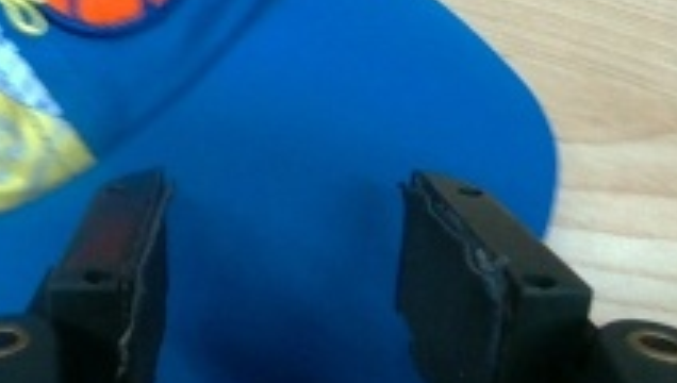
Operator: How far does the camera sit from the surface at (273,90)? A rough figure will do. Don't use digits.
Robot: Five inches
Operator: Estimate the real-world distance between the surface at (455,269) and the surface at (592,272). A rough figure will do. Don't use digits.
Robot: Four inches
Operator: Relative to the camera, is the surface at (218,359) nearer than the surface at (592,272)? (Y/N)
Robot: Y
